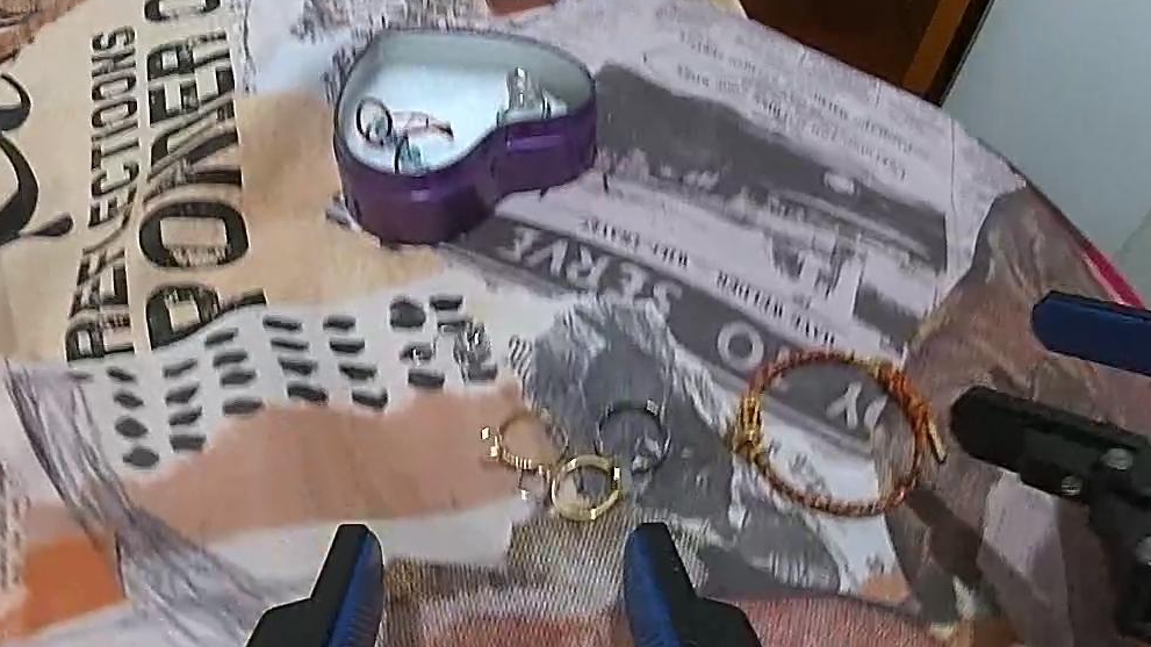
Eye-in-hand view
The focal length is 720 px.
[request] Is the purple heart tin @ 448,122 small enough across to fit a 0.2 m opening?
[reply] Yes.
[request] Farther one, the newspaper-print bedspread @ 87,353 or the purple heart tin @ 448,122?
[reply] The purple heart tin.
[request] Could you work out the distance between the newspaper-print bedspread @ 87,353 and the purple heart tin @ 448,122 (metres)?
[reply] 0.151 m.
